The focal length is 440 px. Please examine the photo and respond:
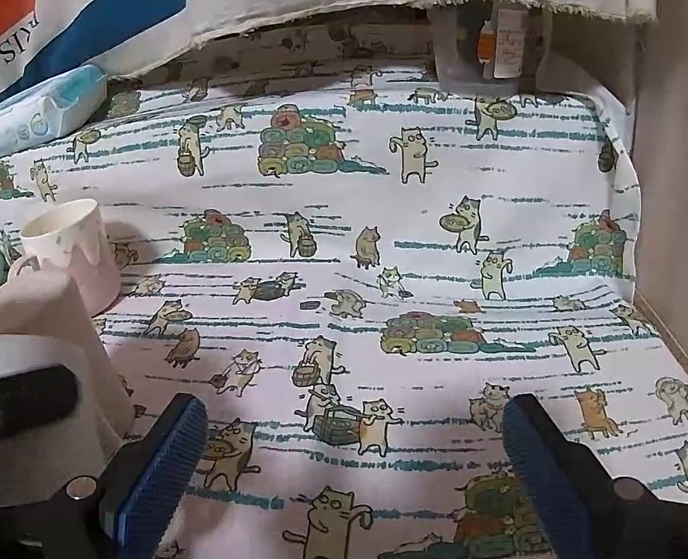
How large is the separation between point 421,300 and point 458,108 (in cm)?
16.9

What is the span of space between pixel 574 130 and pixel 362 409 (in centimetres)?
29.7

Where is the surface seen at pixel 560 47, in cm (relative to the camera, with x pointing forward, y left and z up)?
(38.1, -23.3, 25.3)

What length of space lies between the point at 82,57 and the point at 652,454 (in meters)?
0.649

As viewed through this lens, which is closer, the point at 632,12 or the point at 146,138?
the point at 632,12

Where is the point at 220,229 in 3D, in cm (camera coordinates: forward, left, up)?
(41.9, 12.3, 4.9)

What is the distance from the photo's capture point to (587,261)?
384mm

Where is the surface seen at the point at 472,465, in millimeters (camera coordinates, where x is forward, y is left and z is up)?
(211, -68, -99)

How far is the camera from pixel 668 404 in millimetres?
219

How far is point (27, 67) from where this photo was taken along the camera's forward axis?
1.383 ft

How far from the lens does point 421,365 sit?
0.283 m

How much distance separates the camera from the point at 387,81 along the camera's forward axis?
390 mm

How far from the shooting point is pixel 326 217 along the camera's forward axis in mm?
395

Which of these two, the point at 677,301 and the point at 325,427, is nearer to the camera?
the point at 325,427

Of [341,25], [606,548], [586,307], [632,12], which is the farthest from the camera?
[341,25]

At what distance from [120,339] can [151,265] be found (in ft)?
0.415

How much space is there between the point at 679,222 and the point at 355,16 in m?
0.404

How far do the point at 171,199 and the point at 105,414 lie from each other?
234 millimetres

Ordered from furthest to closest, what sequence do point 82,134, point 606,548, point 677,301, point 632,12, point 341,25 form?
1. point 341,25
2. point 82,134
3. point 677,301
4. point 632,12
5. point 606,548

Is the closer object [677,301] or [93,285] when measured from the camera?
[677,301]

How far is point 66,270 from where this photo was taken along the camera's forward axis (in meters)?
0.319

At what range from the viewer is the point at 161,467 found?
0.275 feet

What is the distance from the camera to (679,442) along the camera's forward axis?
19.2 cm
